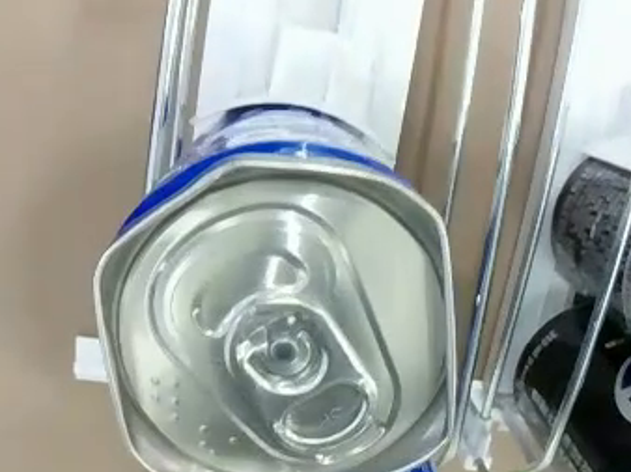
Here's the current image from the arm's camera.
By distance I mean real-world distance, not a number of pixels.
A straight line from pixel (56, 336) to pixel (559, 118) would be 0.197 m long.
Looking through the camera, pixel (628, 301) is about 0.170 m away.
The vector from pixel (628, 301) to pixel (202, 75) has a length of 0.145 m.
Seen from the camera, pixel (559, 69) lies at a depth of 0.219 m.
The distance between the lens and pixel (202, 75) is 0.214 m.
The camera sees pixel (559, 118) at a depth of 0.224 m.
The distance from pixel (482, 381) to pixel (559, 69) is 0.117 m.
